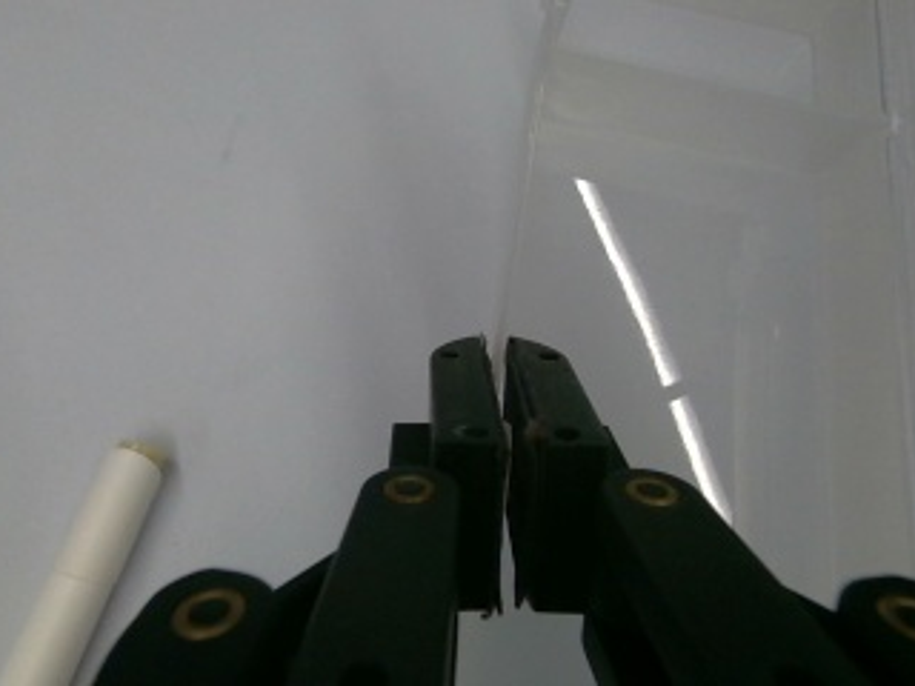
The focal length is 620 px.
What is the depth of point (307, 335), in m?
0.16
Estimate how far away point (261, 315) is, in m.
0.16
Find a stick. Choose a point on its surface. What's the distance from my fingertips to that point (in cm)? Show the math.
Where the fingertips would meet: pixel (480, 379), depth ≈ 11.2 cm
Stick: pixel (90, 558), depth ≈ 13.2 cm
Forward = object depth - fingertip depth = 13.2 - 11.2 = 2.0 cm
Right of the fingertips ≈ -8.1 cm
Down from the fingertips ≈ 4.0 cm
Distance = sqrt(forward^2 + right^2 + down^2) = sqrt(2.0^2 + (-8.1)^2 + 4.0^2) = 9.3 cm
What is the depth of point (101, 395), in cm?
14.6
